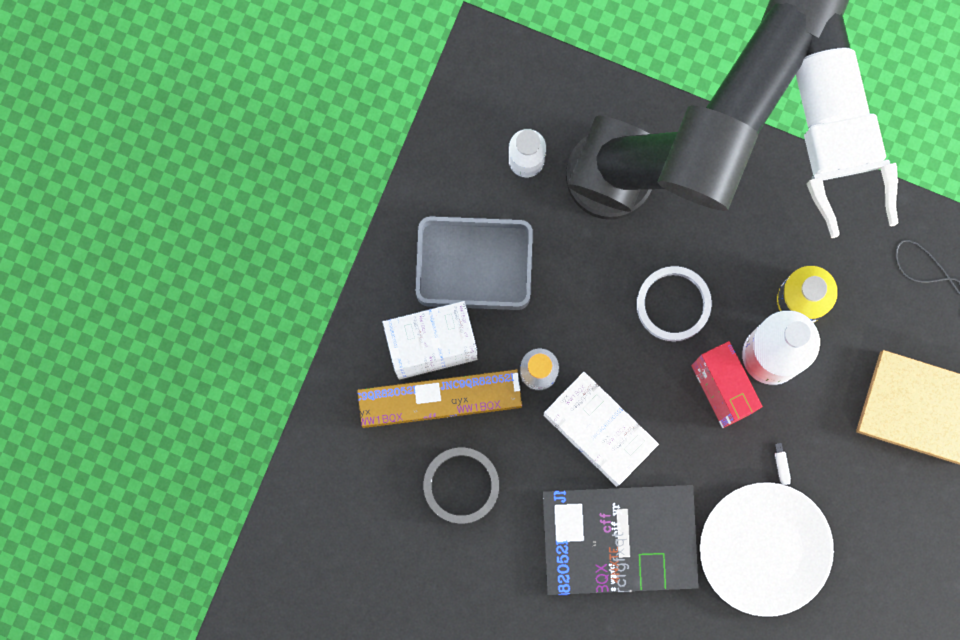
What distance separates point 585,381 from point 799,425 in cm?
28.6

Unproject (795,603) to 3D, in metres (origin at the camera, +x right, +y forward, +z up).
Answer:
(0.394, 3.485, -0.354)

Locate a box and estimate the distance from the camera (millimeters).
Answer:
(430, 340), 3379 millimeters

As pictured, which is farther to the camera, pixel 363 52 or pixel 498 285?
pixel 363 52

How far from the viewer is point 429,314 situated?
338.2cm

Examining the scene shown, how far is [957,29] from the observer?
4352 millimetres

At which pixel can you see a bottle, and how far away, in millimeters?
(808, 292), 3405 millimeters

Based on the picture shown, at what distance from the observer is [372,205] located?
14.208 ft

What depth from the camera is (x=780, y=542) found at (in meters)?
3.509

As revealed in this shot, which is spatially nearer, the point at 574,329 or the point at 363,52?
the point at 574,329

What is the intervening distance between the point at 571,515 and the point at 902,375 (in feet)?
1.478

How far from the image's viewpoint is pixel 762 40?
318.1cm

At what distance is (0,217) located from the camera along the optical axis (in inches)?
170.53

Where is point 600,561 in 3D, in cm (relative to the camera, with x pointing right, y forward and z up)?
(15.1, 349.3, -30.2)

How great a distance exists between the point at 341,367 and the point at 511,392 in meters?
0.221

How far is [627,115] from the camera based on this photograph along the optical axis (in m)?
3.565

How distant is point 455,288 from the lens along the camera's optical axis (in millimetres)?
3542

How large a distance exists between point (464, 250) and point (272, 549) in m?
0.449
